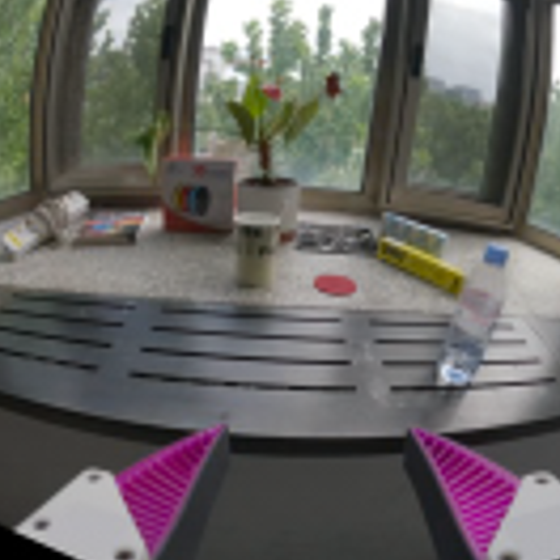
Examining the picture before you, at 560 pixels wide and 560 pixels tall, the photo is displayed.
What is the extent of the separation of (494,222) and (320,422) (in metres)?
1.205

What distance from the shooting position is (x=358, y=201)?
1.319 m

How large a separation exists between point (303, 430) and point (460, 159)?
1231 mm

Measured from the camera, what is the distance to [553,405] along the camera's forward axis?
1.436ft

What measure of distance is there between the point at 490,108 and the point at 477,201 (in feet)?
1.256

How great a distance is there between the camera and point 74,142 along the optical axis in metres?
1.200

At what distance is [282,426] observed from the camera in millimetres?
421

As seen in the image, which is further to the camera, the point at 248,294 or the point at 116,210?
the point at 116,210

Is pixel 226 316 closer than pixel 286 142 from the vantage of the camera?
Yes

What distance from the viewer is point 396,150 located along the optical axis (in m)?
1.167

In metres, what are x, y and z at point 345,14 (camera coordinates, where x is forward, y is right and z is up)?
(1.042, 0.202, 0.937)

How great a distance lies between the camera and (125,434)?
412 mm

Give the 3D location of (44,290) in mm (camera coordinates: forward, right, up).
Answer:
(670, -503, -18)

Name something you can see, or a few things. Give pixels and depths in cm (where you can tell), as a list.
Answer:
- small cup-like container (256, 252): 70.3 cm
- bay window (290, 10)
- grey table (142, 362): 50.9 cm
- potted plant (265, 125): 95.3 cm
- clear plastic water bottle (473, 311)
- red disc (324, 277): 79.4 cm

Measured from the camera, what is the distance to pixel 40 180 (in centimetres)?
119.9

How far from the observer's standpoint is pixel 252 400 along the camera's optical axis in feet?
1.501

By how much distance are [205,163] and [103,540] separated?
98.0cm

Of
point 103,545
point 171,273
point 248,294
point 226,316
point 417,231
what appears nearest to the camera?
point 103,545
